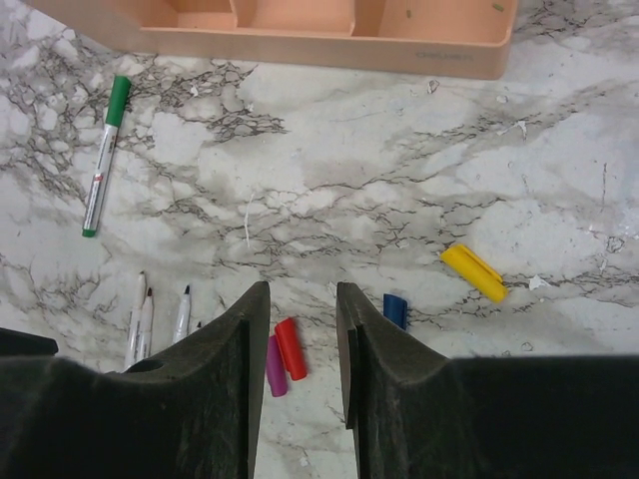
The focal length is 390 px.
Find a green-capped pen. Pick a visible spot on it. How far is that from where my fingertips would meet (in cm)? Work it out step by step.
Where the fingertips would meet: at (303, 289), depth ≈ 14.9 cm
Green-capped pen: at (103, 161), depth ≈ 33.3 cm
Forward = object depth − fingertip depth = 33.3 − 14.9 = 18.4 cm
Right of the fingertips ≈ -17.9 cm
Down from the fingertips ≈ -8.7 cm
Straight-line distance = √(forward² + right² + down²) = √(18.4² + (-17.9)² + (-8.7)²) = 27.1 cm
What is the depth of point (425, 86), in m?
0.24
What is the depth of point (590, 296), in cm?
21.2
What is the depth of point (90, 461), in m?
0.04
